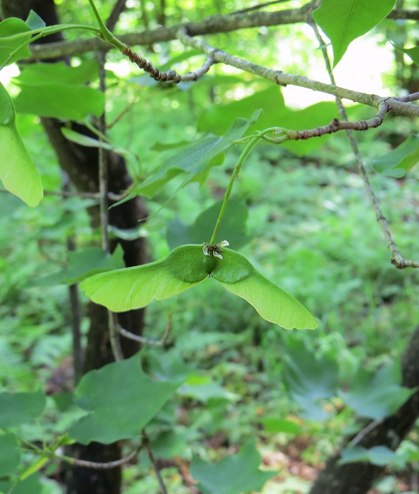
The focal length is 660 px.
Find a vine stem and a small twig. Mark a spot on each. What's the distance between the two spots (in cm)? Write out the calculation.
Vine stem: at (237, 171), depth ≈ 20.8 cm
Small twig: at (341, 126), depth ≈ 21.0 cm
Offset across the image ≈ 3.7 cm
Depth offset = 21.0 − 20.8 = 0.2 cm
Distance = √(offset across the image² + depth offset²) = √(3.7² + 0.2²) = 3.7 cm
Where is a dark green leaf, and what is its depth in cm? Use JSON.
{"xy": [118, 402], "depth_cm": 32.6}
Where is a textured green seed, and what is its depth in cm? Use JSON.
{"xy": [190, 263], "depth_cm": 21.9}
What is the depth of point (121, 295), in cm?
21.6
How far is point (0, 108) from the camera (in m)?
0.212
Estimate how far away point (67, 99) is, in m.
0.321
